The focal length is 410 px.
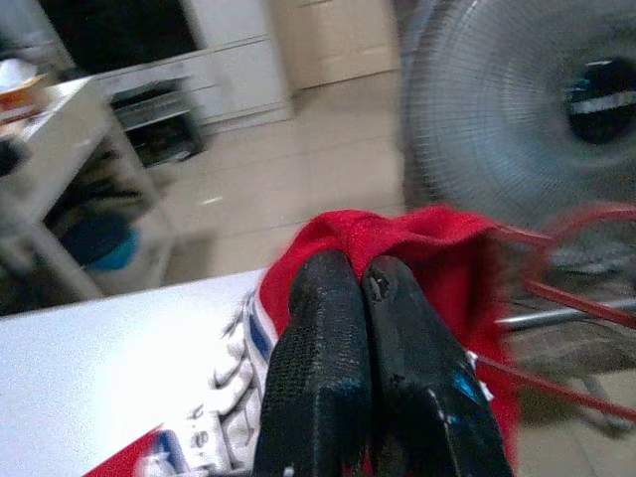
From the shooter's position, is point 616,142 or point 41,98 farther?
point 41,98

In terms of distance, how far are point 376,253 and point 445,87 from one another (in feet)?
1.599

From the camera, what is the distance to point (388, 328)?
2.56 inches

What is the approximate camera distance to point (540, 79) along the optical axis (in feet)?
1.614

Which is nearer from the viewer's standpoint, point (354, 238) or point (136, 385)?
point (354, 238)

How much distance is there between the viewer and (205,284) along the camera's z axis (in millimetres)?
461

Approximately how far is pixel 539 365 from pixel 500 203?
0.964ft

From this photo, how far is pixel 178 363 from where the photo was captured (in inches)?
15.18

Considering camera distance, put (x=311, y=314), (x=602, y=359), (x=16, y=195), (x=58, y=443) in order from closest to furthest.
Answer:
(x=311, y=314) < (x=58, y=443) < (x=602, y=359) < (x=16, y=195)

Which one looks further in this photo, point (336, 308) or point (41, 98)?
point (41, 98)

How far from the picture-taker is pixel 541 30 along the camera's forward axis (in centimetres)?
47.2

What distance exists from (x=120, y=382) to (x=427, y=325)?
400 mm

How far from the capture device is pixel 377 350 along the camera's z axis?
0.210 feet

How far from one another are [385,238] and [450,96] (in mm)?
480

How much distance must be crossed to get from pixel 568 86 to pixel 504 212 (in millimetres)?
172

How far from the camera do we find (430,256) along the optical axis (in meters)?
0.104

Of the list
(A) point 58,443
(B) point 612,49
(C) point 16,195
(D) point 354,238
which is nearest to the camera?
(D) point 354,238

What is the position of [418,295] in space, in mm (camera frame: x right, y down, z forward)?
(17, 10, 72)

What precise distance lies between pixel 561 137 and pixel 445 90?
6.47 inches

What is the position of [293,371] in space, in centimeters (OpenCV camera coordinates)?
(-0.4, 2.0, 5.9)

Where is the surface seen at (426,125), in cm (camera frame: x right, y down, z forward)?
(14.0, -15.1, 53.4)

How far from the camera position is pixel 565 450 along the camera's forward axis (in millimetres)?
901

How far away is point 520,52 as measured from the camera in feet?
1.580
